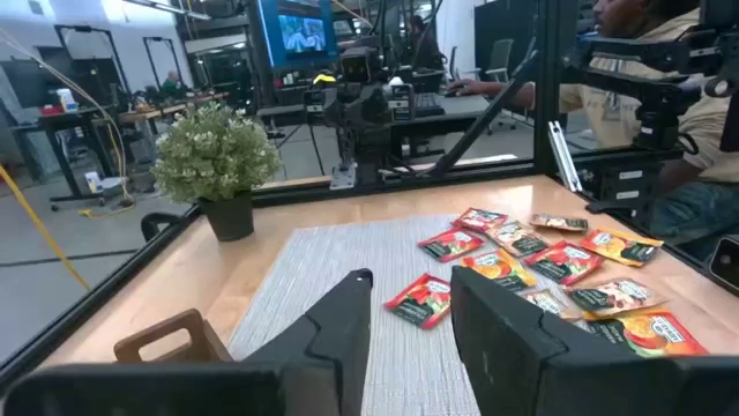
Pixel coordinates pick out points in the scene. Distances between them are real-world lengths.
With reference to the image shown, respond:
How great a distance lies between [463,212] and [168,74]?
5314 mm

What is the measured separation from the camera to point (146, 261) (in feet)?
1.94

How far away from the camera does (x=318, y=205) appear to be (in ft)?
2.49

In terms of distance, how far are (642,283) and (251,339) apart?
42.1 centimetres

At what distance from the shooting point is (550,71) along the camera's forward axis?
2.299 ft

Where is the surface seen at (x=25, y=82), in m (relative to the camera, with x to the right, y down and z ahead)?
(-3.398, -1.266, 3.632)

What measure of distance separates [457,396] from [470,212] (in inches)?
14.31

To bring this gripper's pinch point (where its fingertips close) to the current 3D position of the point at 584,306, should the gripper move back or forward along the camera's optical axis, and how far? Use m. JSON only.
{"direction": "forward", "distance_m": 0.256}

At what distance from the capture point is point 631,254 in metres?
0.45

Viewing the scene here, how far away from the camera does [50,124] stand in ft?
11.97

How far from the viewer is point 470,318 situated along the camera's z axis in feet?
0.29

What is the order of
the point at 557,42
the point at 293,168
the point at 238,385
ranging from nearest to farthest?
the point at 238,385, the point at 557,42, the point at 293,168

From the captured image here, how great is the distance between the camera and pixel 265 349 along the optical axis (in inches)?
2.50

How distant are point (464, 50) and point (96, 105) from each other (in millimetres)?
4072

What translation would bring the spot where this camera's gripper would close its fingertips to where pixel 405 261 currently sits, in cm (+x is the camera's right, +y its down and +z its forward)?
(3.4, 4.8, 39.2)

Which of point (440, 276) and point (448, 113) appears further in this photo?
point (448, 113)

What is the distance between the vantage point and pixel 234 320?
1.401ft

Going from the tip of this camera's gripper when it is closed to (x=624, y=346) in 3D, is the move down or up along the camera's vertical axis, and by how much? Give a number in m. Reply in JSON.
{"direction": "down", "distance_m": 0.096}

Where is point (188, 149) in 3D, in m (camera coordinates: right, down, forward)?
(-0.270, -0.091, 0.547)

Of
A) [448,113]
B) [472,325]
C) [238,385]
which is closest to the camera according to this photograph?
[238,385]

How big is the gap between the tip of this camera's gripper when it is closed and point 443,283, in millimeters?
343

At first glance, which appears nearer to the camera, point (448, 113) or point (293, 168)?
point (448, 113)

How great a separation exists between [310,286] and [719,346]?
0.40 metres

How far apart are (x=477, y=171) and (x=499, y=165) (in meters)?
0.07

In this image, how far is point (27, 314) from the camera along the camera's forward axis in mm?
2186

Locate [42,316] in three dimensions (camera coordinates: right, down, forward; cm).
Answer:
(-192.5, 60.6, 215.5)

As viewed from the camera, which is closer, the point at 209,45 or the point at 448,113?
the point at 448,113
